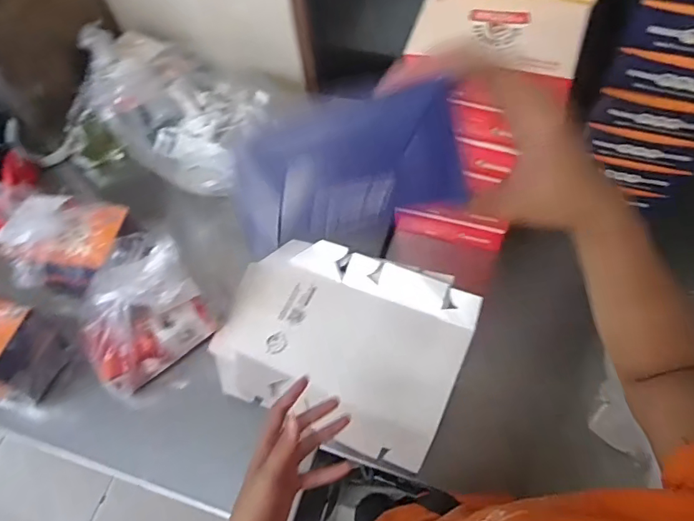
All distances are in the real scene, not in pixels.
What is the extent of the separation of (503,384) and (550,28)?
19.86 inches

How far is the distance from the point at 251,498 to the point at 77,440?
0.511 m

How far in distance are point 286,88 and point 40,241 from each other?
1.770 feet

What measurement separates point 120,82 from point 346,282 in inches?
22.98

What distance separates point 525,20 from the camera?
1.728 feet

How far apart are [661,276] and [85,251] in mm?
751

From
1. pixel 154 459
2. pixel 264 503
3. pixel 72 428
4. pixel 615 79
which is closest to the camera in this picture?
pixel 264 503

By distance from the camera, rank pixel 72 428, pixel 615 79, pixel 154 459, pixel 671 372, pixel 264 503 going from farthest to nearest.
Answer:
1. pixel 154 459
2. pixel 72 428
3. pixel 615 79
4. pixel 264 503
5. pixel 671 372

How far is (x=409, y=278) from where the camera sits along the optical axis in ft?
2.580

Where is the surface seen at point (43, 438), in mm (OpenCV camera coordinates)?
(-479, 281, 768)

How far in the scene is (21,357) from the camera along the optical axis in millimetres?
702

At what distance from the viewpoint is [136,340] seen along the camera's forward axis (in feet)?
2.307

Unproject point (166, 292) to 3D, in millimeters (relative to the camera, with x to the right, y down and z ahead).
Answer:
(-242, 43, 656)

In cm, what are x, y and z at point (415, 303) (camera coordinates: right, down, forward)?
(10.7, 6.8, 76.7)

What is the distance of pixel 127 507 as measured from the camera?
1.455m

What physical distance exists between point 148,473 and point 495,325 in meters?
0.660

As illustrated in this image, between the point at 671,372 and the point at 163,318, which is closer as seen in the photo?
the point at 671,372

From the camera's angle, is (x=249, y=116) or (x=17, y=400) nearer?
(x=17, y=400)

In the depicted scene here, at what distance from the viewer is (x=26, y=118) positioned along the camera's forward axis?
93.2 cm

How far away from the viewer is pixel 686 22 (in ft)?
1.805

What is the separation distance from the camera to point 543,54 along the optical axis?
1.674 ft

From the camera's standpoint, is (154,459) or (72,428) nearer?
(72,428)

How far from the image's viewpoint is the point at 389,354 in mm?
750
